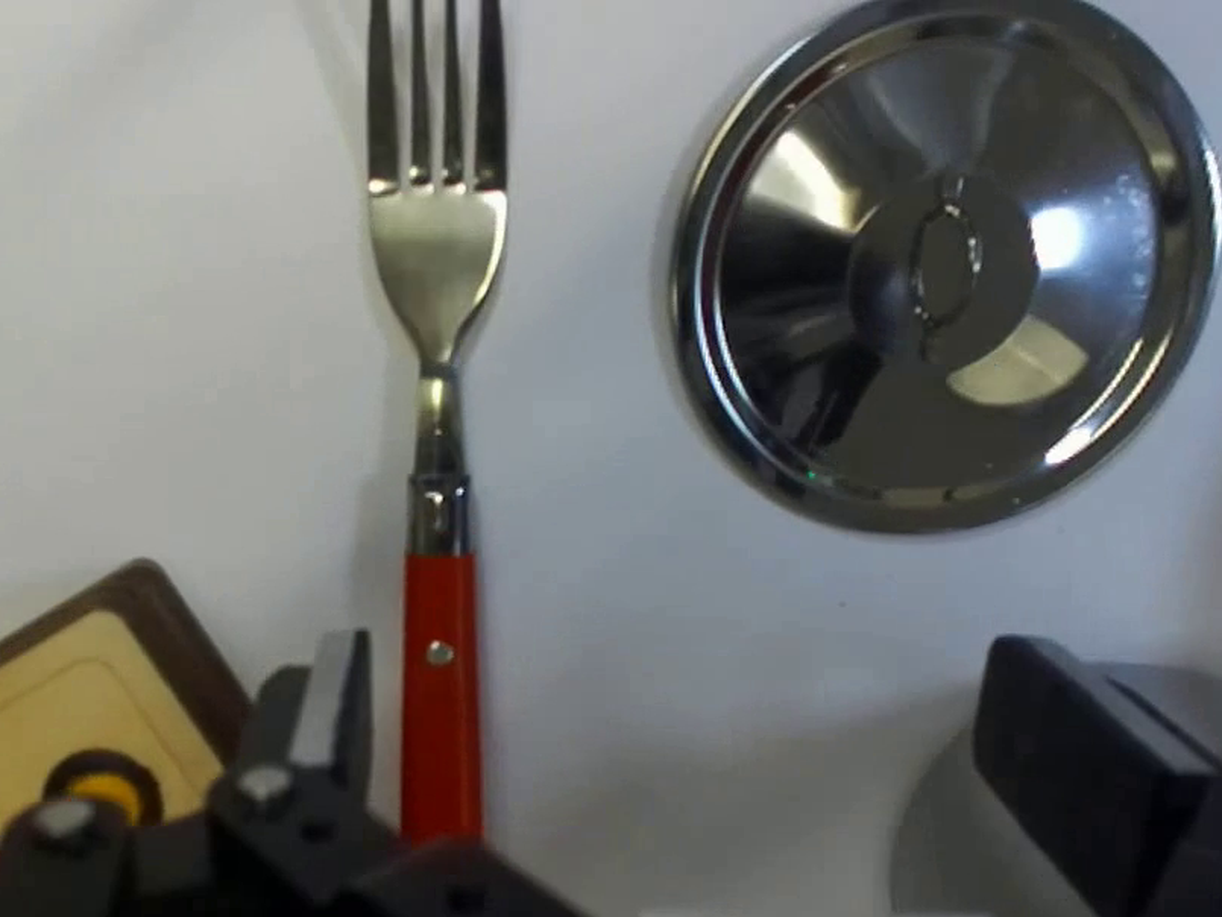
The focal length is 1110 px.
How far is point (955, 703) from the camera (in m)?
0.234
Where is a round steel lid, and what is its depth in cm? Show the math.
Position in the image: (949, 237)
Edges: (677, 265), (1215, 265)
Span in pixels = 1215 − 677 = 538 px
Physical span ≈ 9.9 cm
Distance = focal length × physical span ÷ span in pixels = 1110 × 9.9 ÷ 538 = 20.4 cm
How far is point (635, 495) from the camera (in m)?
0.226
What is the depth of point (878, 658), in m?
0.232
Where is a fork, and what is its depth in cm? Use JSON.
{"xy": [436, 207], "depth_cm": 21.2}
